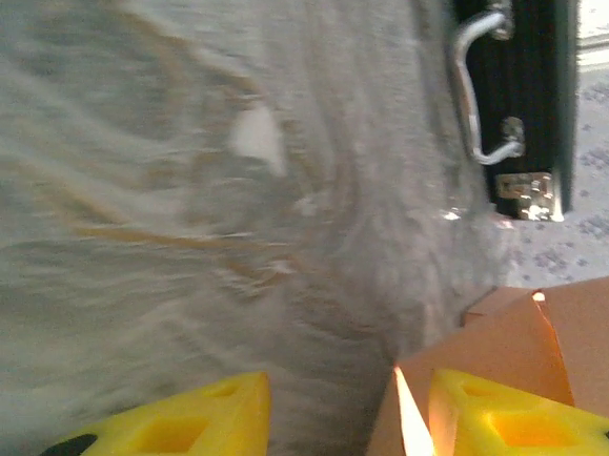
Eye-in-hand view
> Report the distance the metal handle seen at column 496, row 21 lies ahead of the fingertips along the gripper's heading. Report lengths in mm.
approx. 208 mm
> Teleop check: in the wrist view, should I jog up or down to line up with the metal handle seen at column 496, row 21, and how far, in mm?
83 mm up
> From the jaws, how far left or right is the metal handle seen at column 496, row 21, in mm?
89 mm to the right
